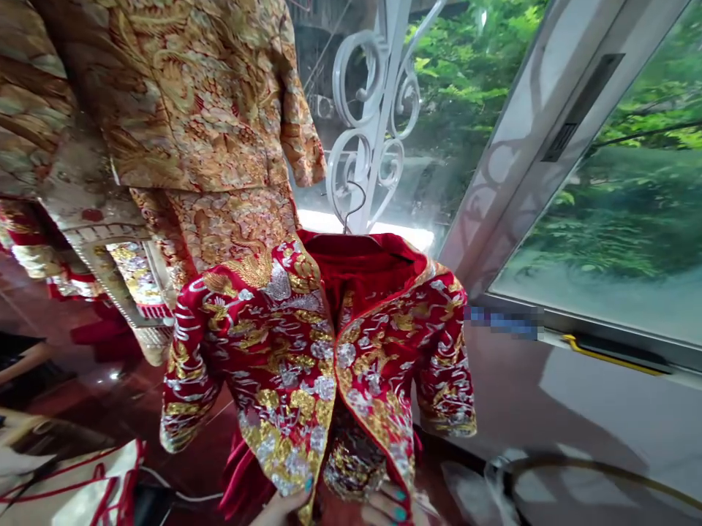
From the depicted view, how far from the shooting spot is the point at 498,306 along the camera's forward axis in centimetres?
69.5

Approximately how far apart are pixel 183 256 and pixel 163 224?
0.09 meters

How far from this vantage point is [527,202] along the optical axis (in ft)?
1.68

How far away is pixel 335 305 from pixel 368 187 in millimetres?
239

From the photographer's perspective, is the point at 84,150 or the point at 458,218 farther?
the point at 458,218

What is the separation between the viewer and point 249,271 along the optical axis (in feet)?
0.95

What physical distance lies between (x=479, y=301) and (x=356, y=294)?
0.54 m

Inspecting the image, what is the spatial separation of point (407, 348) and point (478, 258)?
0.38 m

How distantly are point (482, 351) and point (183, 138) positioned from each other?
0.98m

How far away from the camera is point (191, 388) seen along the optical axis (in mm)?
356

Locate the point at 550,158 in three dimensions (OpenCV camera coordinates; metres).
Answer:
(0.362, -0.255, 0.450)

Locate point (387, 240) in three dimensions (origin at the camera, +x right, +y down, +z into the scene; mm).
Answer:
(54, -45, 360)

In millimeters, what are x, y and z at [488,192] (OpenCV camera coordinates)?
(299, -207, 533)

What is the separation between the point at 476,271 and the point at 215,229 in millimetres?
658

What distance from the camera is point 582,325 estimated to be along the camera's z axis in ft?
2.06

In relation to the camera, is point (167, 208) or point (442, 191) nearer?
point (167, 208)

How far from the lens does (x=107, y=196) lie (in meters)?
0.37

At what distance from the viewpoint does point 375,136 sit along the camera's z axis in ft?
0.97

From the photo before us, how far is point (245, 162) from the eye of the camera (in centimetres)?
45.6

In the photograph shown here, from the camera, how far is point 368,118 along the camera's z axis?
26.8 centimetres

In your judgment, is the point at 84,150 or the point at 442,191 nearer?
the point at 84,150
